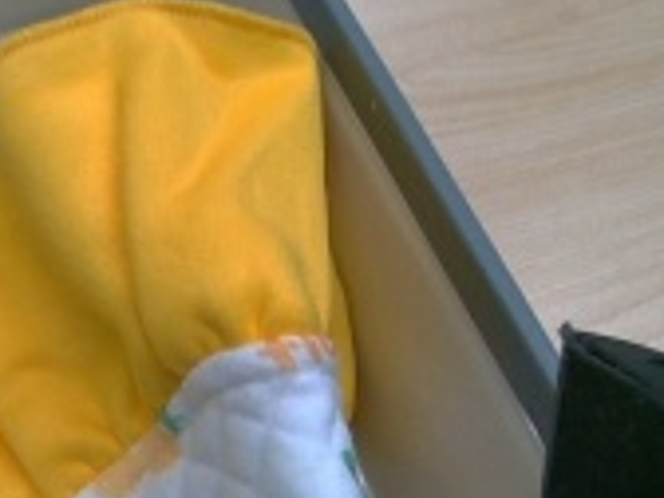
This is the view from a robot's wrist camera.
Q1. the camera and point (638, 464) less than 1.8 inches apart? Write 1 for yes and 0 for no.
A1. 0

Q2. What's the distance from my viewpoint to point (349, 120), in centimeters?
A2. 18.8 centimeters

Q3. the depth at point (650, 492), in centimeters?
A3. 8.7 centimeters

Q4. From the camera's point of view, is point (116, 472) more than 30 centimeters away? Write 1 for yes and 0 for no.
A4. 0

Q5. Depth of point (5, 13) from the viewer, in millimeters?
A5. 267 millimeters

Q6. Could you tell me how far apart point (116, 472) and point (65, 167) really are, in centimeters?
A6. 6.2 centimeters

